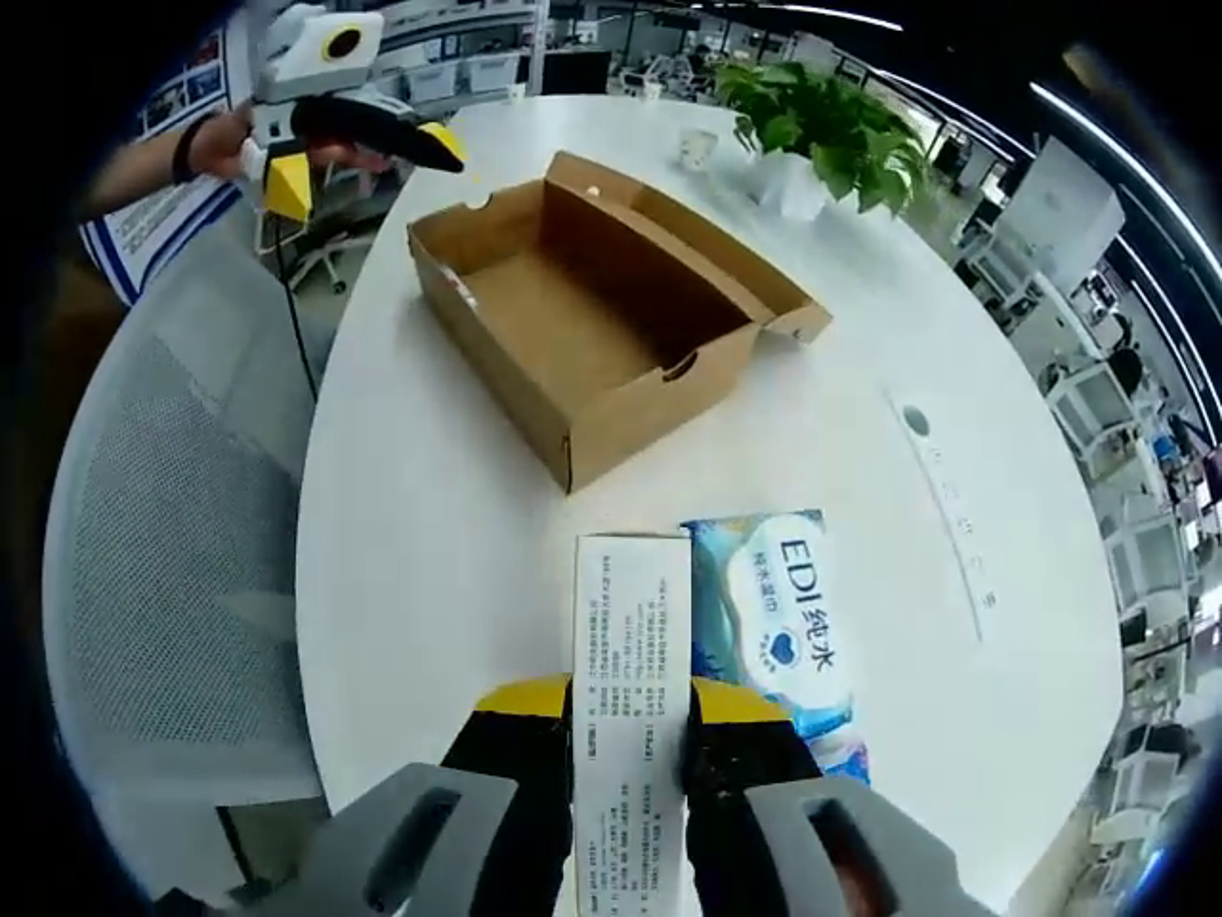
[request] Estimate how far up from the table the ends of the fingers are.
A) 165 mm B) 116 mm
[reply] B) 116 mm
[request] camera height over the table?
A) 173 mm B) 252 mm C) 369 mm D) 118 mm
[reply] B) 252 mm
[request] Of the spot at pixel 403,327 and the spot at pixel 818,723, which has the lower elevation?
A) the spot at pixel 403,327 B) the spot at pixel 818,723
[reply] A) the spot at pixel 403,327
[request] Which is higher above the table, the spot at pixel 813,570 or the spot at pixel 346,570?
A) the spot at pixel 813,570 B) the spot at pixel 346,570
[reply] A) the spot at pixel 813,570
